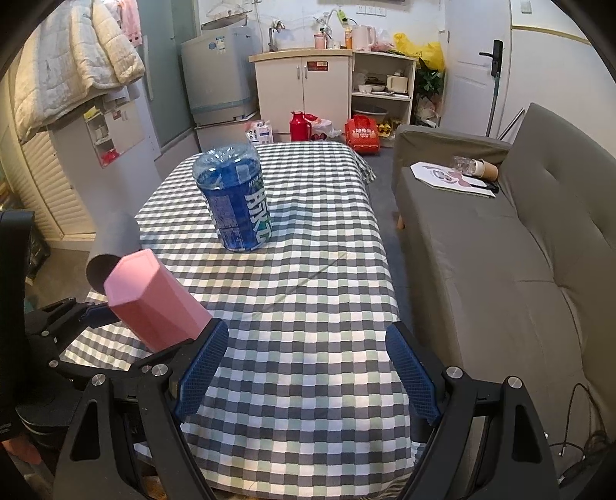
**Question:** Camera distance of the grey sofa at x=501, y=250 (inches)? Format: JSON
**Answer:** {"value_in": 20.8}

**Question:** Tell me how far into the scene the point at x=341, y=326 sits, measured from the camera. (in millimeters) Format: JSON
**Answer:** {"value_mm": 203}

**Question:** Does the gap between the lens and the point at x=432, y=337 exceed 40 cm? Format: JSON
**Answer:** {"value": true}

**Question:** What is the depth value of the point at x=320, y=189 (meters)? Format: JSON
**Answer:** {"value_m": 0.349}

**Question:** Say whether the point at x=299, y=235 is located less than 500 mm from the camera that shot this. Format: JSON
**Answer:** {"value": true}

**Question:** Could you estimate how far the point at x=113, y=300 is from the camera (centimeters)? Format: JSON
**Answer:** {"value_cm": 11.4}

